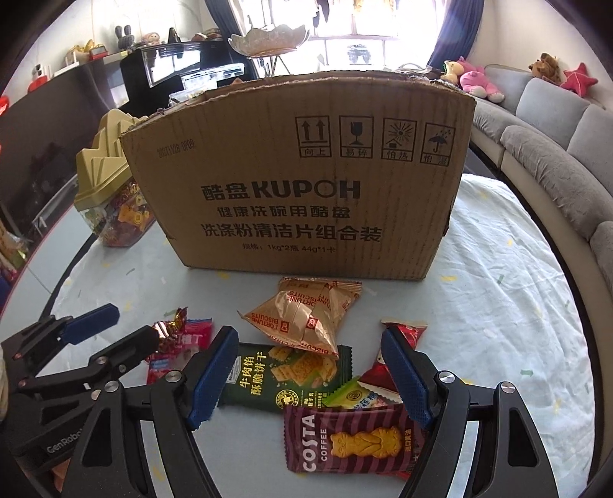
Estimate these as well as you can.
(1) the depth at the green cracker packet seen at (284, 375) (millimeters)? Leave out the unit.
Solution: 139
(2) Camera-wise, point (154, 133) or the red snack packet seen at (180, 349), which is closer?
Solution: point (154, 133)
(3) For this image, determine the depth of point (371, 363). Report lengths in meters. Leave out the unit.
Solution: 0.148
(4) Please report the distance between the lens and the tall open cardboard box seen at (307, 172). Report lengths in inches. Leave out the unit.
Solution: 4.9
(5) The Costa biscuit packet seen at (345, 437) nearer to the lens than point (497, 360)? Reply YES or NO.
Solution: YES.
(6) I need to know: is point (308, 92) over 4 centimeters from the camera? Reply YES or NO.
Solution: YES.
